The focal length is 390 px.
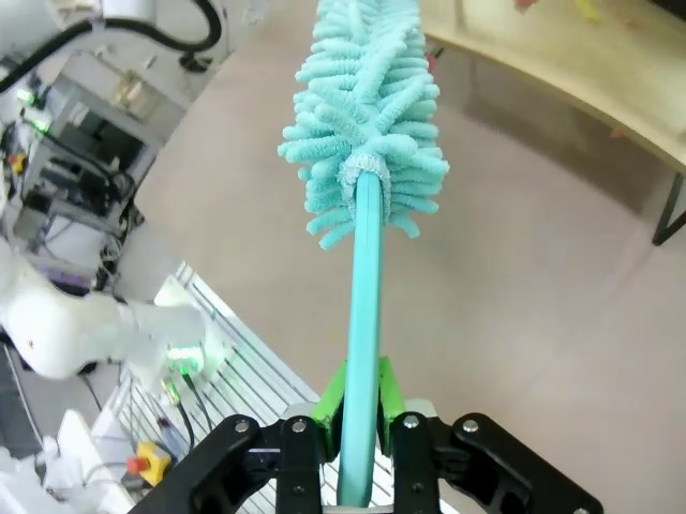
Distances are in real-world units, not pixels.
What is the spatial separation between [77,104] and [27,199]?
1.744 ft

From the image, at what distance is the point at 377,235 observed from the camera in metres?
0.132

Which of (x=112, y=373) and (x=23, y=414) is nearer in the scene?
(x=112, y=373)

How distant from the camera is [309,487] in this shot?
81 millimetres

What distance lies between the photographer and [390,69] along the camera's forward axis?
15.4 cm

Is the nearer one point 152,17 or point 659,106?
point 659,106

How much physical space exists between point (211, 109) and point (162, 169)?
15.2cm

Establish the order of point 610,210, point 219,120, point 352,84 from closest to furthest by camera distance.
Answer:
1. point 352,84
2. point 610,210
3. point 219,120

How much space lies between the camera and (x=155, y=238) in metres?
1.875

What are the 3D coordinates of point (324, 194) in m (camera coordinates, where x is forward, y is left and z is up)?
(0.162, 0.007, 0.030)

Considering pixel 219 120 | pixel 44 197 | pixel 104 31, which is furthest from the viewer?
pixel 44 197

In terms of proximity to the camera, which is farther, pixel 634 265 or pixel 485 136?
pixel 485 136

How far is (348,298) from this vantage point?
1.608 feet

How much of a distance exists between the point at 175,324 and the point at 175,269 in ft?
3.938

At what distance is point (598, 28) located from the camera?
0.271 meters

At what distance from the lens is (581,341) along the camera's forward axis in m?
0.371

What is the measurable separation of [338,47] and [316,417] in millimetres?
155

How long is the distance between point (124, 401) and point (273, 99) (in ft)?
2.471

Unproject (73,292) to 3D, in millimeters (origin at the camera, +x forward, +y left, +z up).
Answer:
(1919, 1593, -164)

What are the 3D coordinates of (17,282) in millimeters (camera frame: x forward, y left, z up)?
(412, 459, -24)

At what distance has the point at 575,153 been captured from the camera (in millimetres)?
412

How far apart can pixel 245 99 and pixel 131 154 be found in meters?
1.567

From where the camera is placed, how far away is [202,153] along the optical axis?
0.651m
